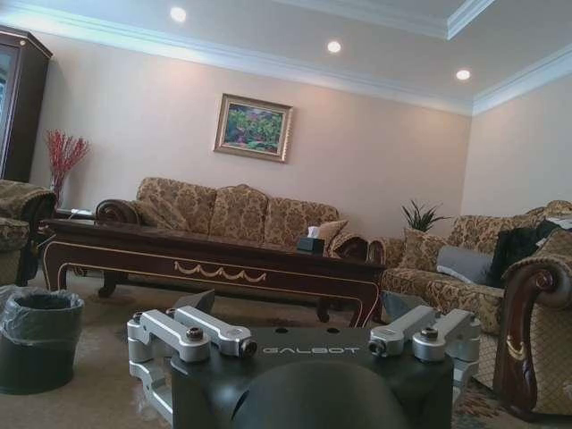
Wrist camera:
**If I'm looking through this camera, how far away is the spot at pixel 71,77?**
3.501 meters

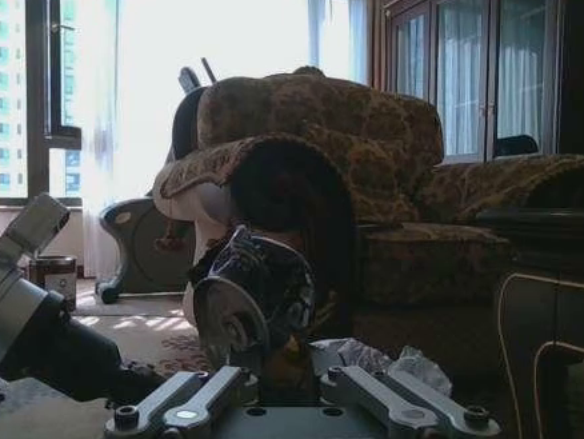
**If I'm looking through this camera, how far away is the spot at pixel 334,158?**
1.704 meters

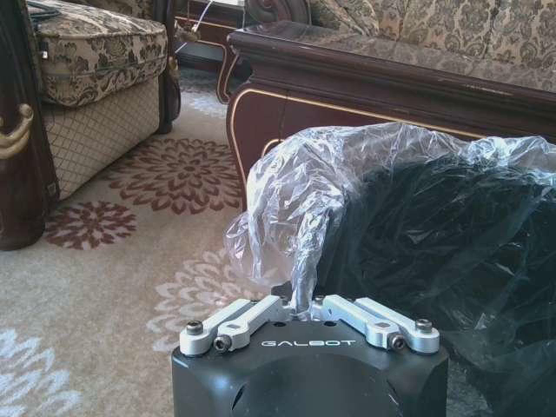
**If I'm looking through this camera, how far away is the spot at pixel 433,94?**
0.630 meters

